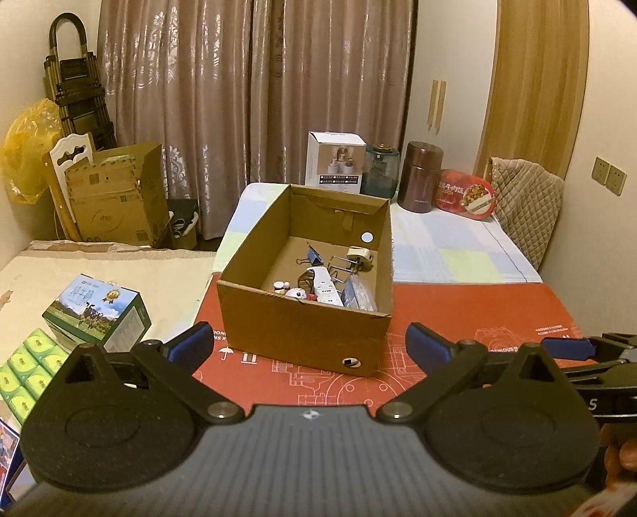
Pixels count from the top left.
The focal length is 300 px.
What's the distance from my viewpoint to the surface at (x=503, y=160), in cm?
81.6 centimetres
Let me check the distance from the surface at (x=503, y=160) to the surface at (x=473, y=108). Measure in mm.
215 millimetres
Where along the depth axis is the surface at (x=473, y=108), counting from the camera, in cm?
85.0 centimetres
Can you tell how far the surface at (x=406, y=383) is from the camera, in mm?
378 millimetres
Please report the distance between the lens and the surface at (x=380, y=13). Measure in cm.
119.0 centimetres
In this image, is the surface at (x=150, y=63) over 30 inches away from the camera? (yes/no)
yes
